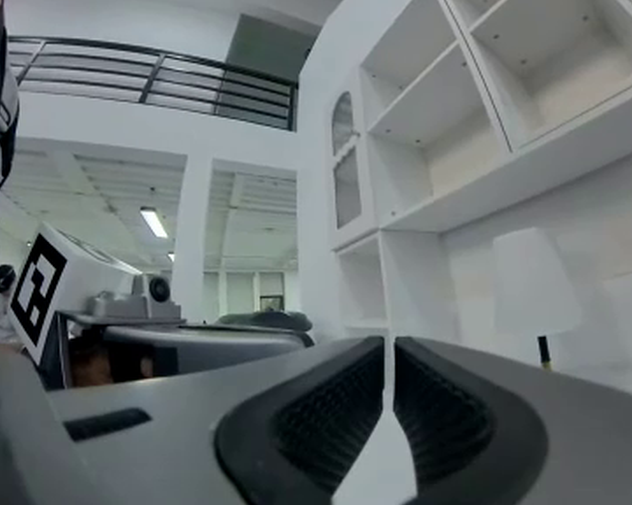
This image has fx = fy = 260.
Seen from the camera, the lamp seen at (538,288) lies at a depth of 12 in.
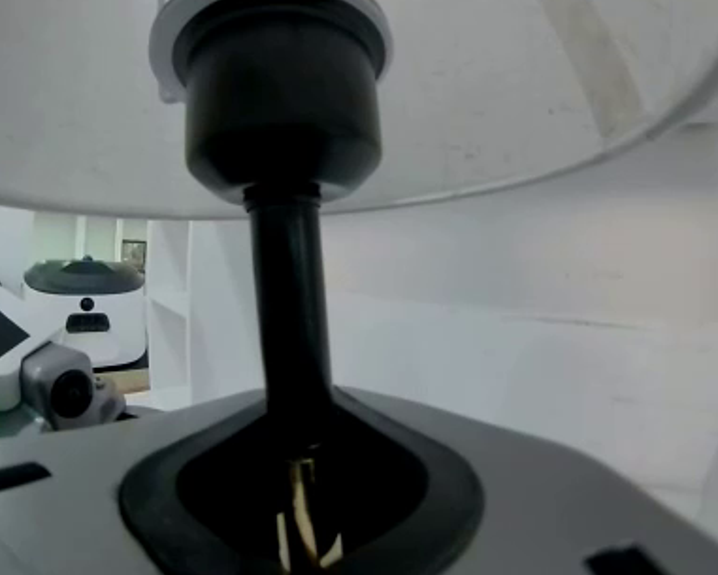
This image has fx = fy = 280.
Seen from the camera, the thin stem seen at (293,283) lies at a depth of 3 in.
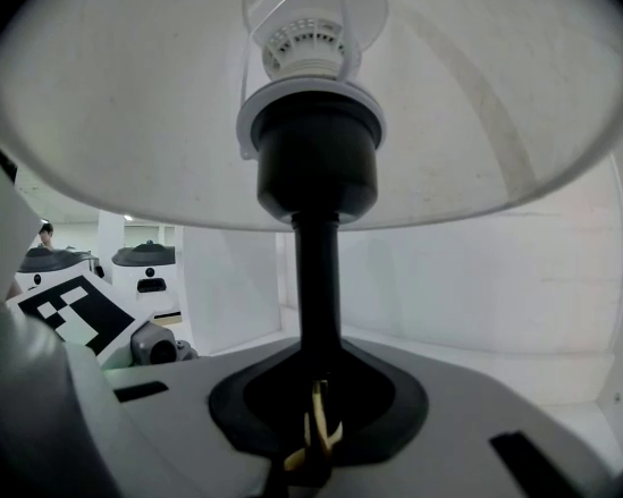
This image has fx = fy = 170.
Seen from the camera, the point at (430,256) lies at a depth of 9 in.
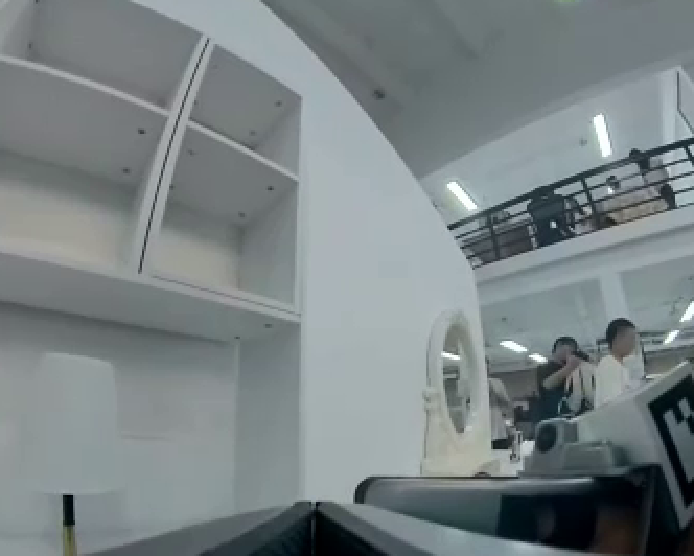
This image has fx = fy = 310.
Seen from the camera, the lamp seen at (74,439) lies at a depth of 10 in.
